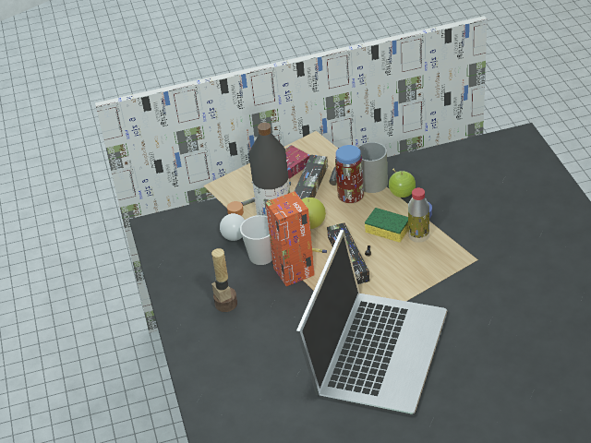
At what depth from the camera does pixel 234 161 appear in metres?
3.43

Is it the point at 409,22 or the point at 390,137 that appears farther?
the point at 409,22

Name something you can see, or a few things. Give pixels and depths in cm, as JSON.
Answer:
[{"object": "cup", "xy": [257, 239], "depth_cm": 277.3}, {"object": "bottle", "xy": [268, 168], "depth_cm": 276.9}]

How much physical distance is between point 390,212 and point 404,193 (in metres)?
0.09

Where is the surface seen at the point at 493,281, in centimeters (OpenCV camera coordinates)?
(46.1, 13.9, 274.4)

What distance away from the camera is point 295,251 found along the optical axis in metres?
2.73

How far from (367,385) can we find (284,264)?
375 millimetres

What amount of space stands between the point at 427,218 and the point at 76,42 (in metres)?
2.73

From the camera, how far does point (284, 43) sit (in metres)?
4.98

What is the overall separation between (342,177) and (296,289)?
332 mm

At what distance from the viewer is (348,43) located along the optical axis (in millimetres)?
4940

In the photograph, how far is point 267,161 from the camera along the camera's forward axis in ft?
9.05

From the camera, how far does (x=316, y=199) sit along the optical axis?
2.90 m

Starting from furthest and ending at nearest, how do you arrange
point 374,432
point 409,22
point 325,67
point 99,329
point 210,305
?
point 409,22 > point 99,329 > point 325,67 > point 210,305 > point 374,432

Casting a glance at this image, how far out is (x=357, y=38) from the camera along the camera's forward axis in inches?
195.50

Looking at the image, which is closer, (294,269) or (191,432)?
(191,432)

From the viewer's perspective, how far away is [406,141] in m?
3.56

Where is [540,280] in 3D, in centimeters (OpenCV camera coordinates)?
(56.8, 13.6, 273.5)
